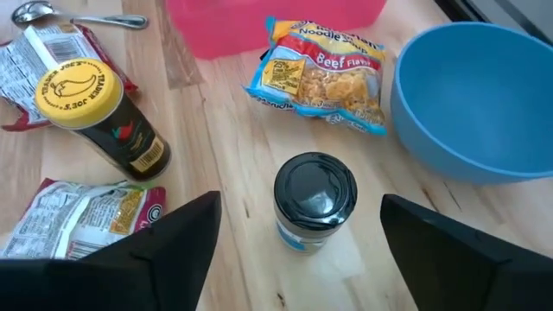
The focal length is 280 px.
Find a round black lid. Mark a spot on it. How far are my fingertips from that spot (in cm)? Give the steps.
Where the fingertips would meet: pixel (304, 204), depth ≈ 10.9 cm
Round black lid: pixel (315, 186), depth ≈ 15.1 cm
Ahead = object depth - fingertip depth = 15.1 - 10.9 = 4.2 cm
Right of the fingertips ≈ 1.0 cm
Down from the fingertips ≈ -0.3 cm
Distance = √(ahead² + right² + down²) = √(4.2² + 1.0² + (-0.3)²) = 4.3 cm
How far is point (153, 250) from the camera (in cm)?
6.2
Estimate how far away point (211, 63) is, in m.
0.329
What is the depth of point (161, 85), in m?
0.315
